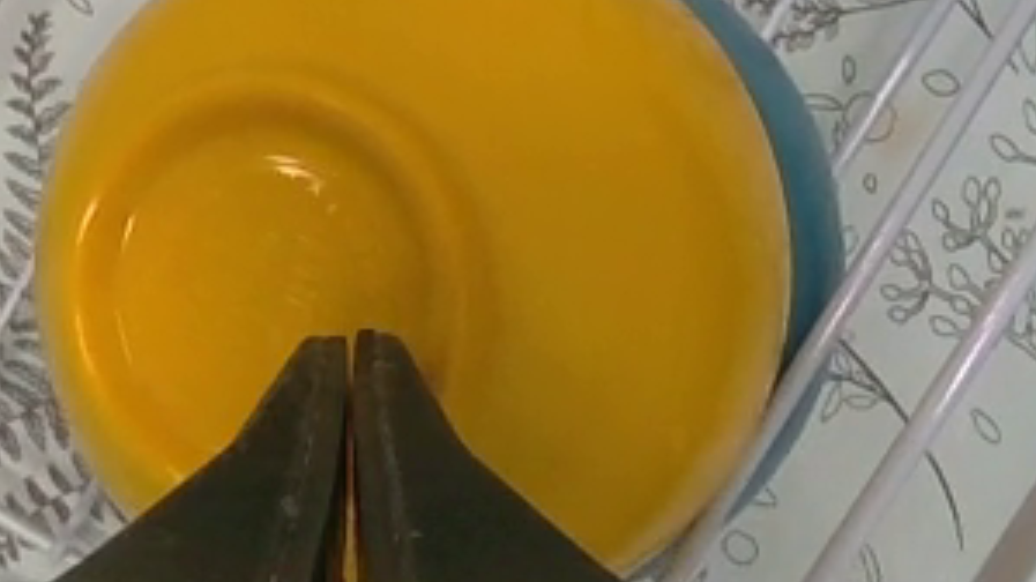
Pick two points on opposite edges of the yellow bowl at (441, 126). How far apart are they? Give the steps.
Physical size ≈ 8.7 cm
Opposite edges: (54, 178), (787, 266)
Size in pixels = √((787 − 54)² + (266 − 178)²) = 738 px
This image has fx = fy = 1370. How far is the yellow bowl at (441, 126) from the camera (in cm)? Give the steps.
Distance = focal length × physical size / size in pixels = 1370 × 8.7 / 738 = 16.2 cm
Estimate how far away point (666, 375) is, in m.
0.152
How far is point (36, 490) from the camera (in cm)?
26.1
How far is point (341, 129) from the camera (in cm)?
15.4
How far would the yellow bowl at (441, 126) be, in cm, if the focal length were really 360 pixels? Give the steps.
Distance = focal length × physical size / size in pixels = 360 × 8.7 / 738 = 4.2 cm
